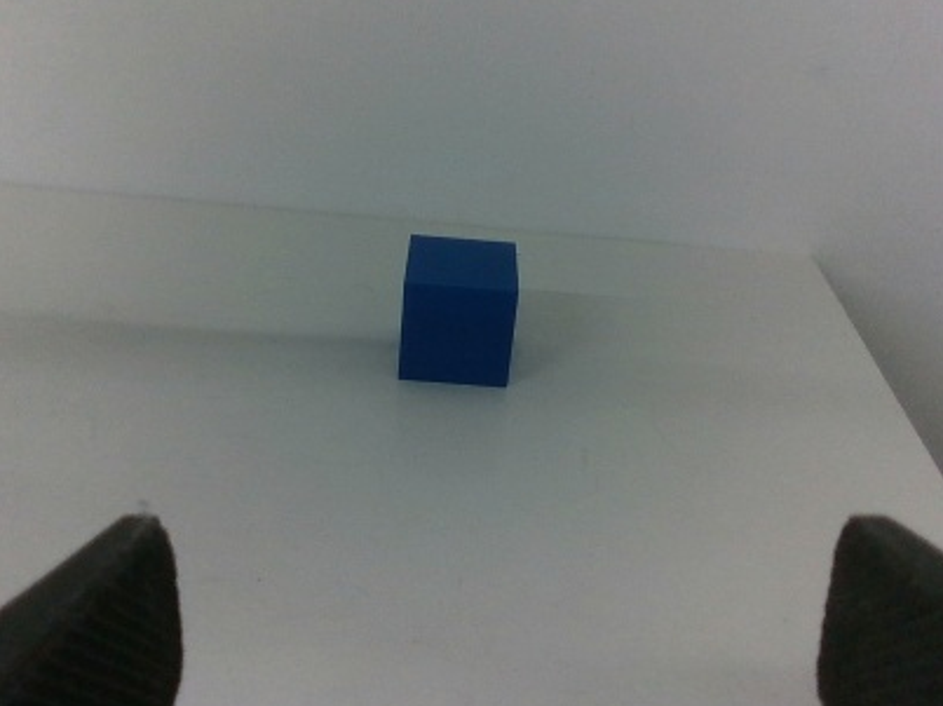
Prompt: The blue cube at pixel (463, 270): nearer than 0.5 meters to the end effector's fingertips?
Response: Yes.

